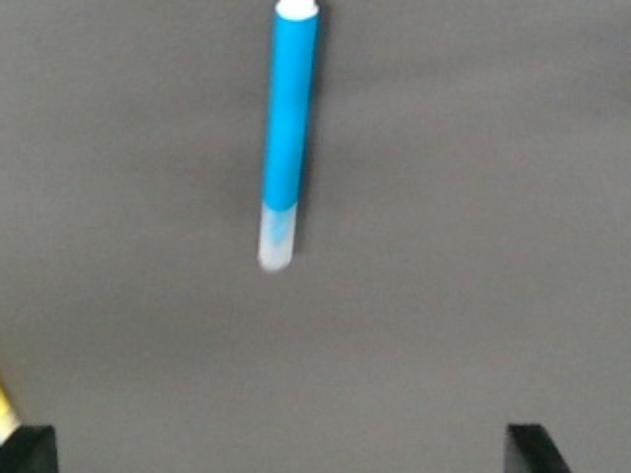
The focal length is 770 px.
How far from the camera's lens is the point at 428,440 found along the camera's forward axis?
42.8 cm

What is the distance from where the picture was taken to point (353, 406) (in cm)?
42.0

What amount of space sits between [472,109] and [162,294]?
0.18m

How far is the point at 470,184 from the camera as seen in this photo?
313 millimetres

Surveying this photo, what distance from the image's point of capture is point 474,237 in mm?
331

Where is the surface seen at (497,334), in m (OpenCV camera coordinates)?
(0.087, 0.046, 0.367)

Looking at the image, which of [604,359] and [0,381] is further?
[0,381]

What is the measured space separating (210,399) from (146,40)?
21.9 cm

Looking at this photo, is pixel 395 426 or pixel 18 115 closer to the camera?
pixel 18 115

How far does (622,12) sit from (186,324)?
9.97 inches

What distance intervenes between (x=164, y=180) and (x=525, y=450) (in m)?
0.23

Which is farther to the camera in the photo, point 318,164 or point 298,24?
point 318,164

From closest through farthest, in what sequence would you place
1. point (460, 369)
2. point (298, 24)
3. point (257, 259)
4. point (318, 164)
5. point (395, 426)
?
point (298, 24)
point (318, 164)
point (257, 259)
point (460, 369)
point (395, 426)

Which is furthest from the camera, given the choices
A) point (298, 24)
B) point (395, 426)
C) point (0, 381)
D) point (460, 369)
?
point (0, 381)

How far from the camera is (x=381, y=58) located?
0.927 feet

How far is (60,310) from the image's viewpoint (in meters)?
0.41

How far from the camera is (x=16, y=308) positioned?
0.41 meters

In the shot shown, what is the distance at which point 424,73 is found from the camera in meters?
0.28

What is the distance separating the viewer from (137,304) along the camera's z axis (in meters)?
0.39

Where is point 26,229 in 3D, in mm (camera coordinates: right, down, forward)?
(-141, -4, 371)

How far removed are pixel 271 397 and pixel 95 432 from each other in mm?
126

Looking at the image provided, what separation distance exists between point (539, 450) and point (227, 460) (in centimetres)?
36.0

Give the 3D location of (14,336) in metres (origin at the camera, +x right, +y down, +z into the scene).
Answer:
(-0.167, 0.055, 0.427)
